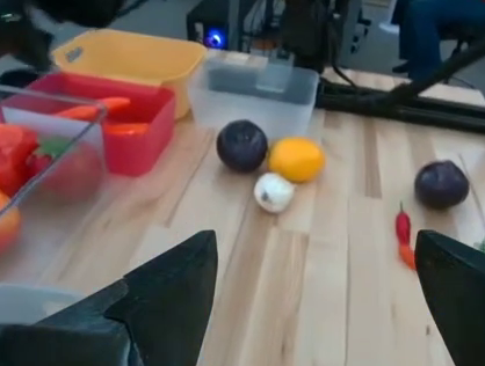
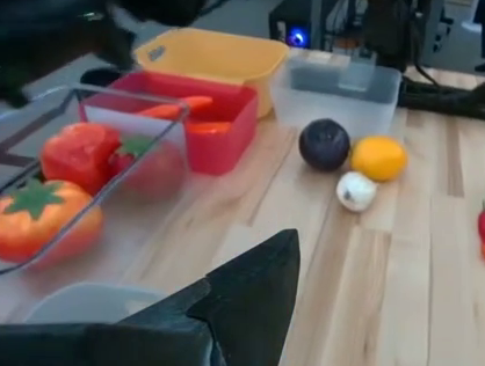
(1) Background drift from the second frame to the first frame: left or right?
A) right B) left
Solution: B
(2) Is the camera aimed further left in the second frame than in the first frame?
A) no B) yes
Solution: B
